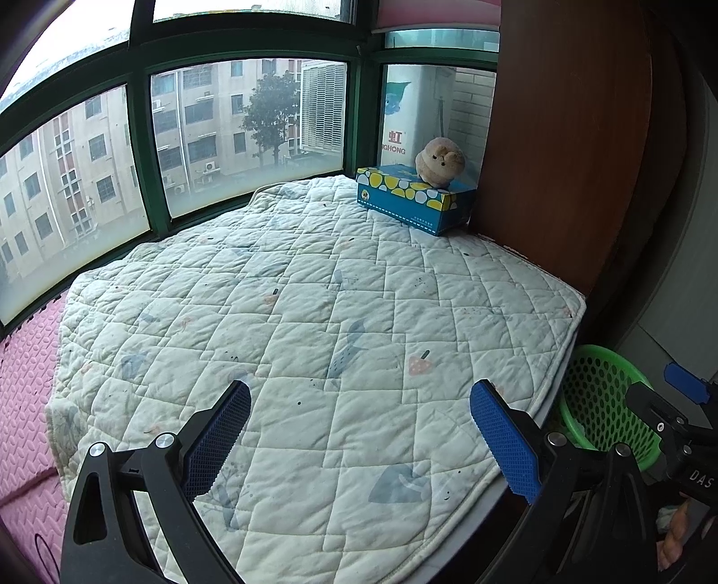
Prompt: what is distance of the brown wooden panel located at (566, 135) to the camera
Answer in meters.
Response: That's 0.299m.

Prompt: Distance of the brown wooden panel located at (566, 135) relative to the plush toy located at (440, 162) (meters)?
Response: My estimate is 0.245m.

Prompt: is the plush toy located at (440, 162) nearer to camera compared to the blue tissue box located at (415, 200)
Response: yes

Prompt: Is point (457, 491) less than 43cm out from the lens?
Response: yes

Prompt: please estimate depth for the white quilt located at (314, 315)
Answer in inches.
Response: Somewhere near 13.4in.

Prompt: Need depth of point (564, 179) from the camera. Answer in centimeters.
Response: That's 34.3cm.

